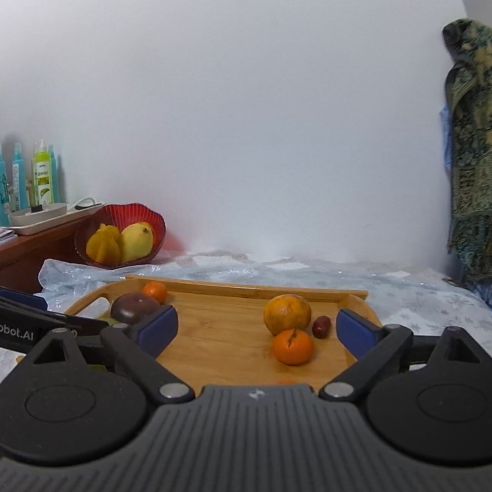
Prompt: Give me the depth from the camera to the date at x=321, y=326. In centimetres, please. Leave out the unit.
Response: 30.0

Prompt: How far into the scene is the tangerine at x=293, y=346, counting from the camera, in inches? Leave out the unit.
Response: 10.0

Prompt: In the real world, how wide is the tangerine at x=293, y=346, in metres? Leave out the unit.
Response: 0.042

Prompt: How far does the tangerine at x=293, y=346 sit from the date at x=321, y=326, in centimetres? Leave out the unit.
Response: 6.0

